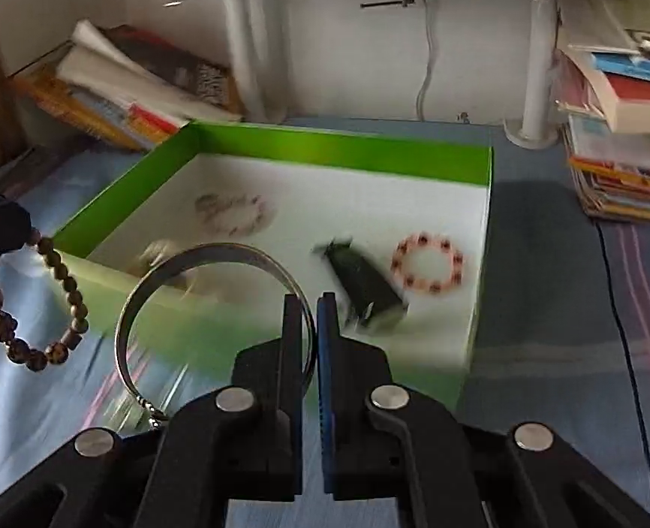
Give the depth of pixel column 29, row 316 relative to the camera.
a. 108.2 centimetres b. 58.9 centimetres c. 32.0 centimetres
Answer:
c.
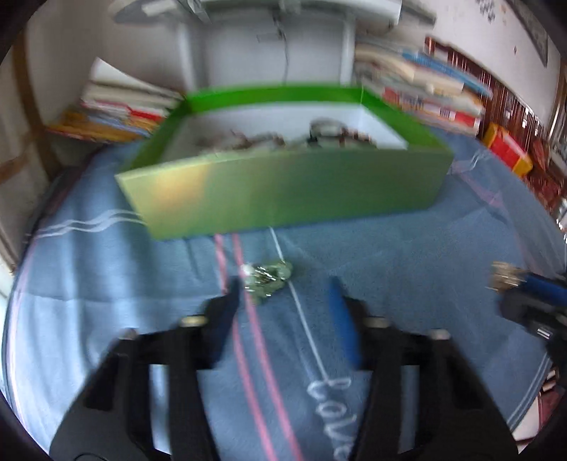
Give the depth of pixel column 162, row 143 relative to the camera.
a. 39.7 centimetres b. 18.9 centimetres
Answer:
b.
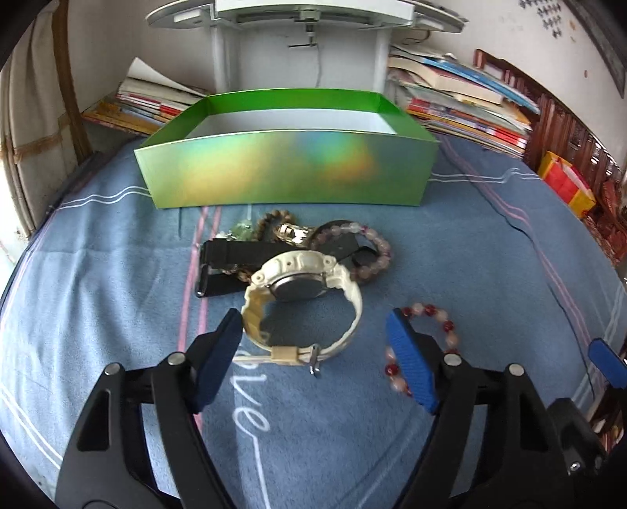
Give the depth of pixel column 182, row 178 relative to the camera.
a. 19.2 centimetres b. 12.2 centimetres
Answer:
a.
